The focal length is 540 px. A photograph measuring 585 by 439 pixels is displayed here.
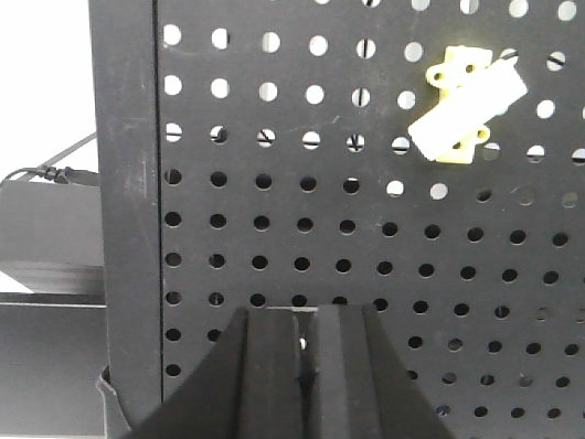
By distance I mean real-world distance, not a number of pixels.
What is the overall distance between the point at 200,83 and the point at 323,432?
0.127m

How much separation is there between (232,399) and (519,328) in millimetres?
155

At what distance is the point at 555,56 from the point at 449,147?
0.045 meters

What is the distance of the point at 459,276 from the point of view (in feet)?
0.645

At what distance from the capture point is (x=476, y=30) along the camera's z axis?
0.170 m

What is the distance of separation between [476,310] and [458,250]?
2.5cm

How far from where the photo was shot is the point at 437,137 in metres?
0.172

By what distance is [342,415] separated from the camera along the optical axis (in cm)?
8.0

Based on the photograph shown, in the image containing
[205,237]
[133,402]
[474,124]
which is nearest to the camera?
[474,124]

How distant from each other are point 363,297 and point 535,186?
72 millimetres

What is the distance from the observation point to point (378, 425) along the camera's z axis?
7.7 centimetres

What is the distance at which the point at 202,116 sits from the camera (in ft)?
0.585

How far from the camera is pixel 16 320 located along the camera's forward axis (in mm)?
232

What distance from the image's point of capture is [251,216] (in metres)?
0.191

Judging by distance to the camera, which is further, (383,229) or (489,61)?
(383,229)

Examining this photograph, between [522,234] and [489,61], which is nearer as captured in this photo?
[489,61]

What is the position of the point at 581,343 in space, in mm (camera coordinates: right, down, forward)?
(109, 47, 207)

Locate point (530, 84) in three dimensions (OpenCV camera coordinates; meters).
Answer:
(0.076, -0.043, 0.173)

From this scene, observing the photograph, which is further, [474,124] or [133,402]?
[133,402]

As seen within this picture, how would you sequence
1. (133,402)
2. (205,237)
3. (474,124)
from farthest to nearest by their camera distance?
(133,402) > (205,237) > (474,124)

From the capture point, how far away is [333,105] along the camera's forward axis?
0.177 metres

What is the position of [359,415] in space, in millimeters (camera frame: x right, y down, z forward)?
(10, 28, 79)

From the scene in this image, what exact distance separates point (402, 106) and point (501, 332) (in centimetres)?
9.4
